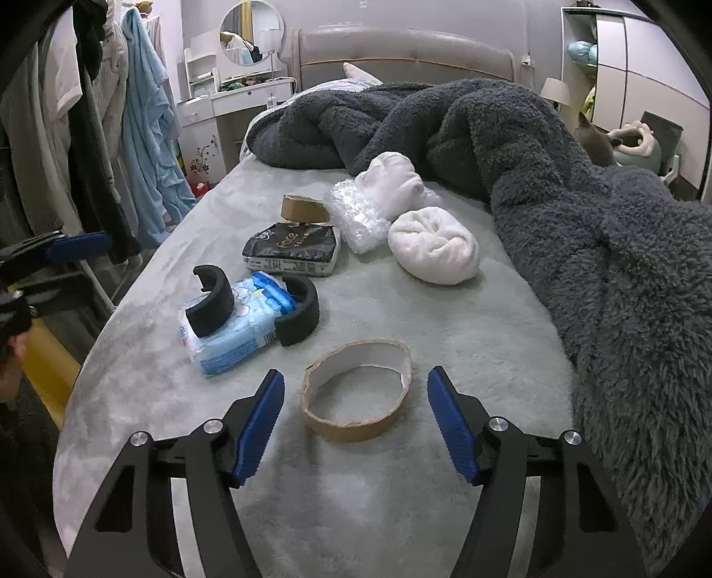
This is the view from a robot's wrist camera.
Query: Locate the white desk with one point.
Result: (232, 100)
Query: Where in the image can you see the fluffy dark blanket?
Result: (556, 187)
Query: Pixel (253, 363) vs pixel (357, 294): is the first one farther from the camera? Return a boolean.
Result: False
